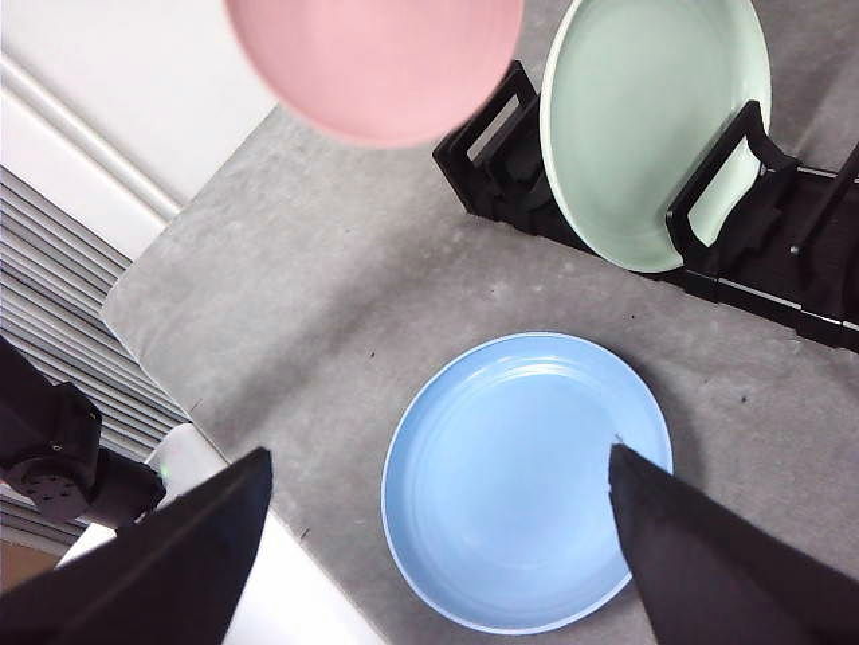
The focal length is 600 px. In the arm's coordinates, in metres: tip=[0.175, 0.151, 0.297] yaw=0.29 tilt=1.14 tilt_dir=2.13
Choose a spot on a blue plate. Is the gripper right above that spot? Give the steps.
Blue plate: pixel (526, 477)
Where the gripper would land: below the image
Error right in the image ≈ -0.077 m
Error up in the image ≈ 0.124 m
Image right, in the arm's axes = (cos(yaw), sin(yaw)) = (cos(0.29), sin(0.29)) = (0.958, 0.286)
Image up, in the arm's axes = (-sin(yaw), cos(yaw)) = (-0.286, 0.958)
Move = error right × image right + error up × image up = -0.077 × (0.958, 0.286) + 0.124 × (-0.286, 0.958) = (-0.109, 0.097) m
Target = tip + move = (0.175, 0.151) + (-0.109, 0.097) = (0.066, 0.248) m
Length of the move = √((-0.109)² + 0.097²) = 0.146 m
Lined up (within 0.02 m)? 0.146 ≥ 0.02, so no
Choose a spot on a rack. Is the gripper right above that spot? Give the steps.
Rack: pixel (752, 255)
Where the gripper would land: below the image
Error right in the image ≈ 0.101 m
Error up in the image ≈ 0.244 m
Image right, in the arm's axes = (cos(yaw), sin(yaw)) = (cos(0.29), sin(0.29)) = (0.958, 0.286)
Image up, in the arm's axes = (-sin(yaw), cos(yaw)) = (-0.286, 0.958)
Move = error right × image right + error up × image up = 0.101 × (0.958, 0.286) + 0.244 × (-0.286, 0.958) = (0.027, 0.263) m
Target = tip + move = (0.175, 0.151) + (0.027, 0.263) = (0.202, 0.414) m
Length of the move = √(0.027² + 0.263²) = 0.264 m
Lined up (within 0.02 m)? 0.264 ≥ 0.02, so no
